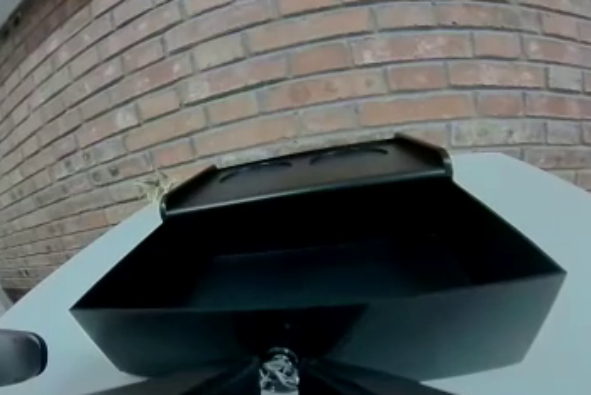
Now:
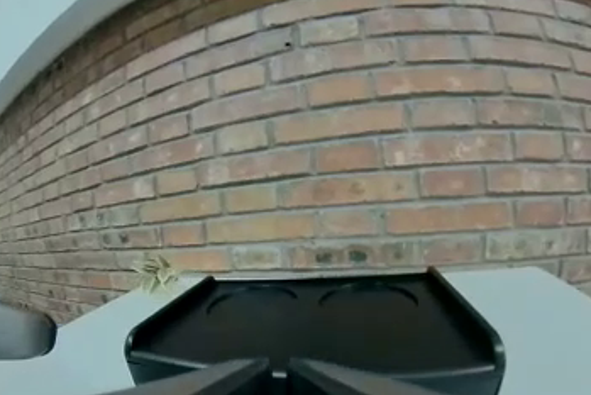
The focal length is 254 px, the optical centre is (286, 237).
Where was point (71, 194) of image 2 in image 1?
[52, 142]
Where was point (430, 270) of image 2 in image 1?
[400, 135]
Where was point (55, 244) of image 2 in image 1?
[43, 198]
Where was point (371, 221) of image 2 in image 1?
[346, 116]
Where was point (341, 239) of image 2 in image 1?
[320, 136]
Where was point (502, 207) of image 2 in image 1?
[463, 99]
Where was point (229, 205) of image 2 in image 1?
[213, 118]
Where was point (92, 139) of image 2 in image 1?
[65, 83]
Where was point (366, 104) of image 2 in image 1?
[333, 10]
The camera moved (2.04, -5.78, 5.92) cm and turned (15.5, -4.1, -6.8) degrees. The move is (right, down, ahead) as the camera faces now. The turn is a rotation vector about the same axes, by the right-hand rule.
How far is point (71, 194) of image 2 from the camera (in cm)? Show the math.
Match in image 1: (52, 142)
Lens distortion: too large to triangulate
Depth by eye ~ 62.3 cm
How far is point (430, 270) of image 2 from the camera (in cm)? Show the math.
Match in image 1: (400, 135)
Lens distortion: too large to triangulate
Depth by eye ~ 21.9 cm
